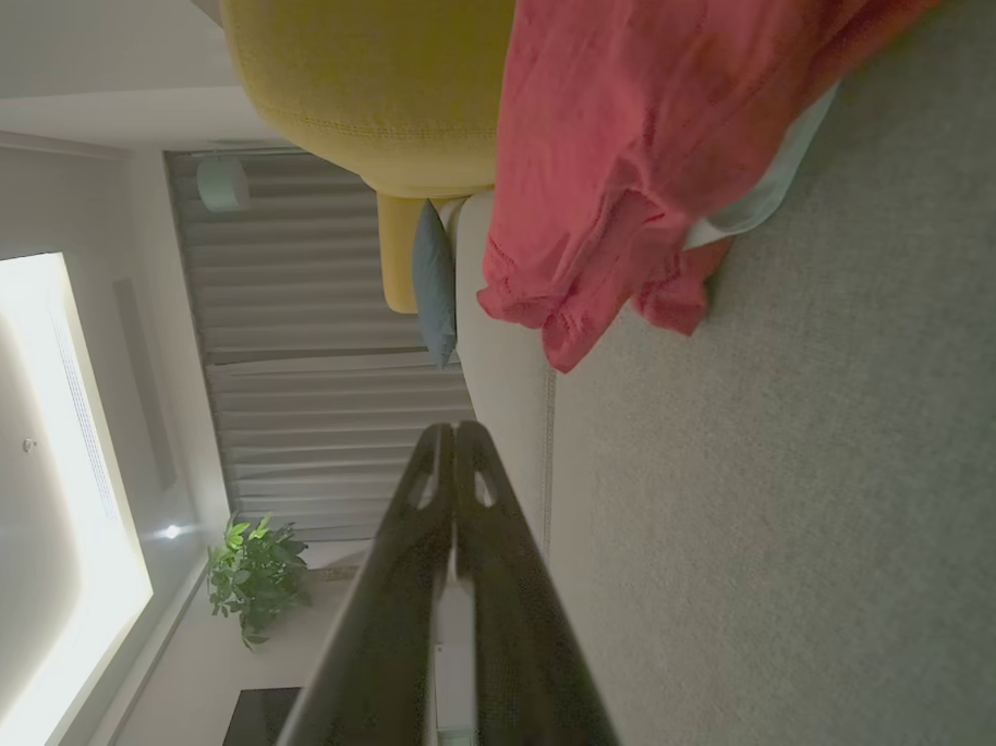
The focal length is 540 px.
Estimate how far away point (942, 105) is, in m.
0.11
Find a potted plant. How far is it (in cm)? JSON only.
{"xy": [257, 567], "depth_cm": 358.0}
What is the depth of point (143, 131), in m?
2.58
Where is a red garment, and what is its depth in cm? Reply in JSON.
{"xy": [673, 56], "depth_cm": 12.8}
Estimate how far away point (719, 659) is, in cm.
20.4
